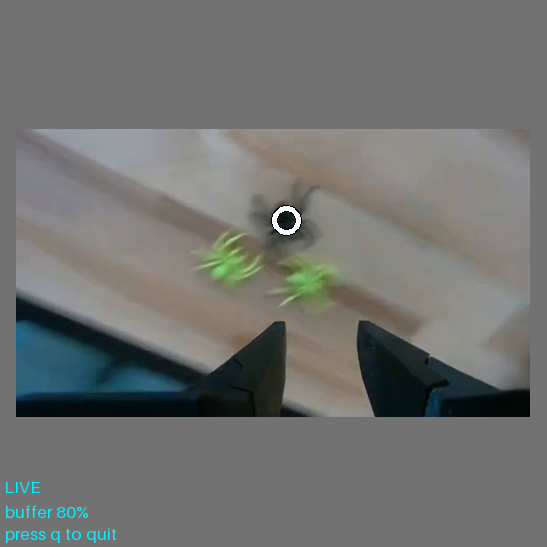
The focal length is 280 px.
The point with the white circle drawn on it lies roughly 6 centimetres from the fingertips.
